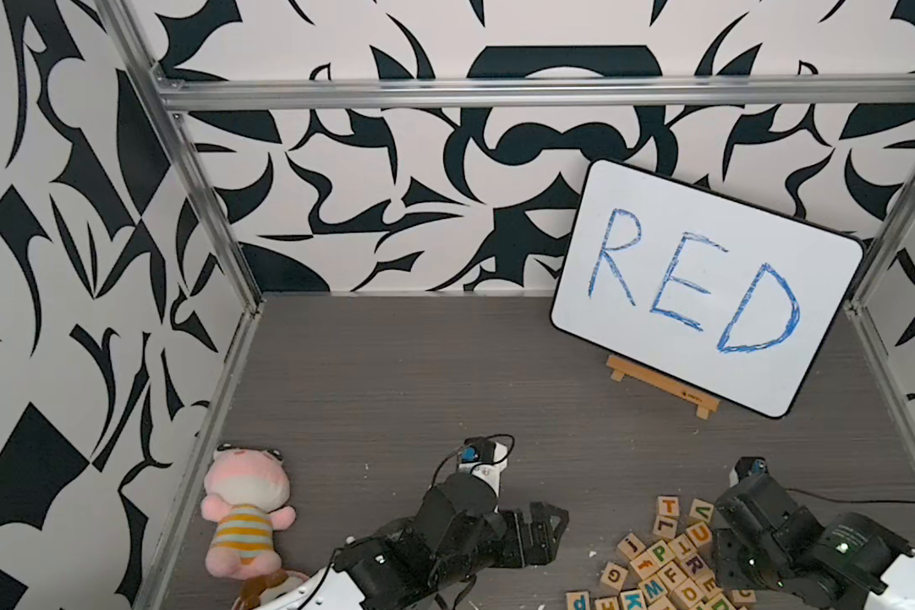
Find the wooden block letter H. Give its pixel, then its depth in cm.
(607, 608), 83.4 cm
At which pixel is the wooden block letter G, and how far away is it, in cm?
(612, 578), 85.9 cm
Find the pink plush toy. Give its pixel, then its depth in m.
(249, 489), 0.893 m
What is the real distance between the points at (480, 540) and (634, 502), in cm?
34.2
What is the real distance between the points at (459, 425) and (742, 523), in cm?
52.7
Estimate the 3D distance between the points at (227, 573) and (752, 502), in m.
0.654
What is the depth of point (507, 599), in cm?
87.2
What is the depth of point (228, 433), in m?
1.044
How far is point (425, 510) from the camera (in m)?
0.608
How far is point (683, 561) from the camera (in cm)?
87.6
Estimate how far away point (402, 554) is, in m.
0.627
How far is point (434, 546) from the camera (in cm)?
60.1
